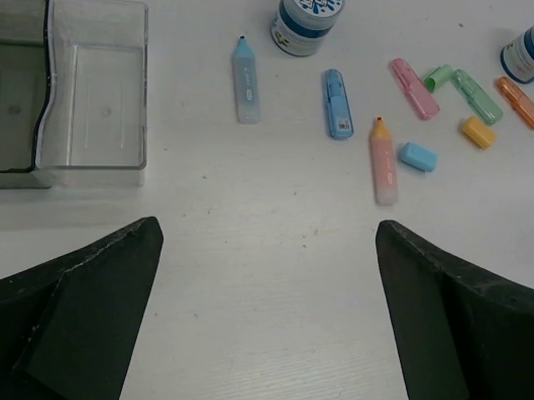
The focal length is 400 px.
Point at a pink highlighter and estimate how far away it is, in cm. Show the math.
Location: (426, 108)
Endpoints: (393, 60), (432, 116)
Size in pixels = √((432 - 393)² + (116 - 60)²) = 68 px
Physical size ≈ 8.5 cm
Depth = focal length × physical size / size in pixels = 400 × 8.5 / 68 = 50.0 cm
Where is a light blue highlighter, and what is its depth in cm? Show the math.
Location: (413, 154)
Endpoints: (401, 148), (435, 165)
Size in pixels = √((435 - 401)² + (165 - 148)²) = 38 px
Physical size ≈ 4.4 cm
Depth = focal length × physical size / size in pixels = 400 × 4.4 / 38 = 46.3 cm
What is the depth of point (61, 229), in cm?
34.9
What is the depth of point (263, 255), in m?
0.391
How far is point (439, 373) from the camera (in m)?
0.089
